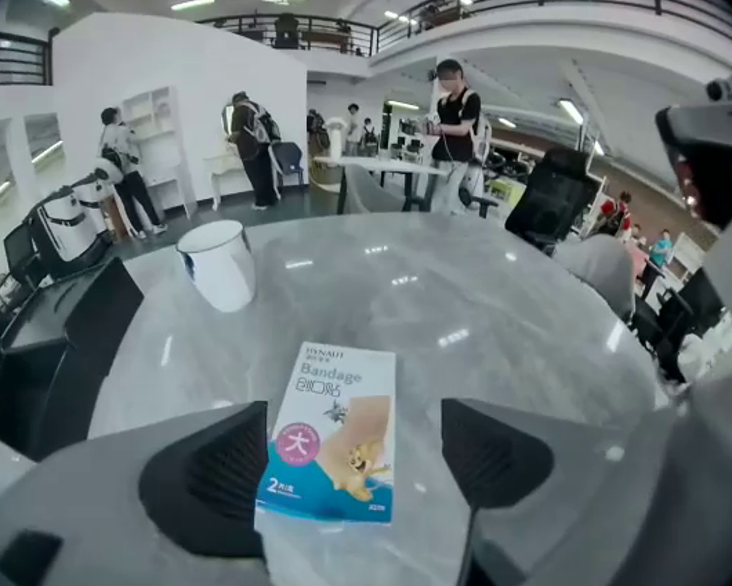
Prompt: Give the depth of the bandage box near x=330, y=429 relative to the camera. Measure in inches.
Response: 5.6 in.

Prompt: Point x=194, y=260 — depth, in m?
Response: 0.170 m.

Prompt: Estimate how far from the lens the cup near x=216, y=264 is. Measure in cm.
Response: 18.2 cm.

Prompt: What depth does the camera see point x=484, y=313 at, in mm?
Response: 273 mm.

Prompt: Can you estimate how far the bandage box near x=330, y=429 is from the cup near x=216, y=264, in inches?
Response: 7.4 in.

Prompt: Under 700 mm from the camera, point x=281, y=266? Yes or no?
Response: Yes.

